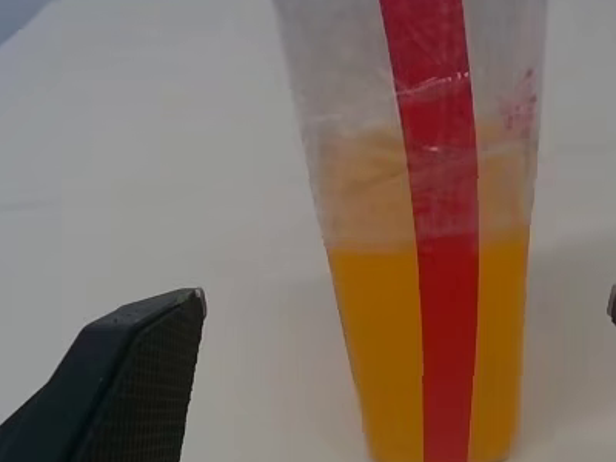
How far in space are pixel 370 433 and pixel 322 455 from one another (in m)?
0.023

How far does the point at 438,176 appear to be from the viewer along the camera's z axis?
113 mm

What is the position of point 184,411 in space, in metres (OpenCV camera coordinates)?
(-0.019, 0.028, 0.093)

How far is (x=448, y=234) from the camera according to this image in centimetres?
11.9

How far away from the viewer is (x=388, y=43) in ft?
0.339

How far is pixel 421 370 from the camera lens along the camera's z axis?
137mm

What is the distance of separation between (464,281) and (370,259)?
20 millimetres

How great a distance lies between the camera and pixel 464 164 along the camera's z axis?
0.112 meters

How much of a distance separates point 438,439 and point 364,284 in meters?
0.052

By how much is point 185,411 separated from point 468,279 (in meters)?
0.062

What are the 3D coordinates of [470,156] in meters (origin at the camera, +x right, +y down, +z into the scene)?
(0.030, -0.014, 0.111)

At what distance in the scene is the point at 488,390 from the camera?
0.139 m

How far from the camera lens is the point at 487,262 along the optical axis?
0.397ft

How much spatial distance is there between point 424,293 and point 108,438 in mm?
75

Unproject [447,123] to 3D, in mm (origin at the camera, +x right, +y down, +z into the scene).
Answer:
(25, -19, 109)

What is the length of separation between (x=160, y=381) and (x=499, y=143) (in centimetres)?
7.1

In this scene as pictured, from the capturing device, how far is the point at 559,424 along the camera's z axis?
0.161m

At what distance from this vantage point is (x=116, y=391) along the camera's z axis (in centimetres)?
6.9
